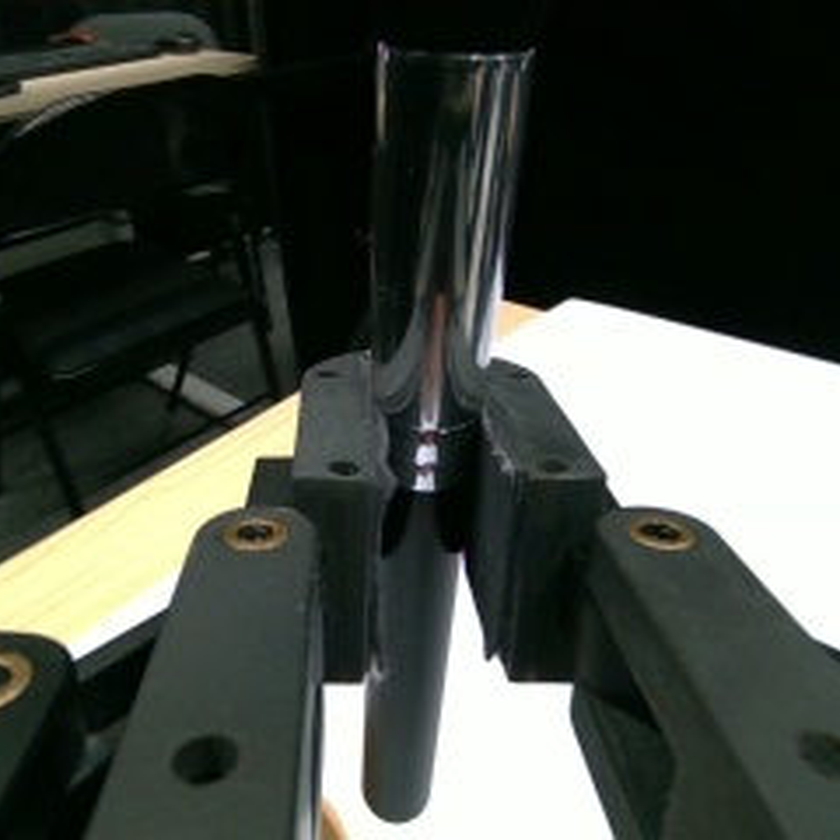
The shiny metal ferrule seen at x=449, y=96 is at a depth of 3 inches.
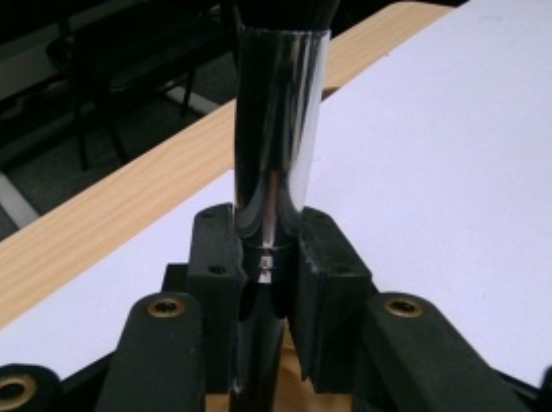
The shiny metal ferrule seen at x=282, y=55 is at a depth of 3 inches.
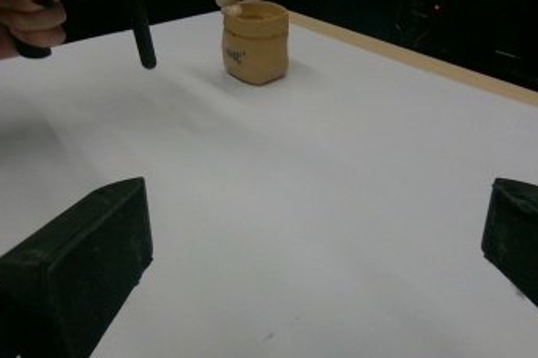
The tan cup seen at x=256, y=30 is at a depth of 15 inches.
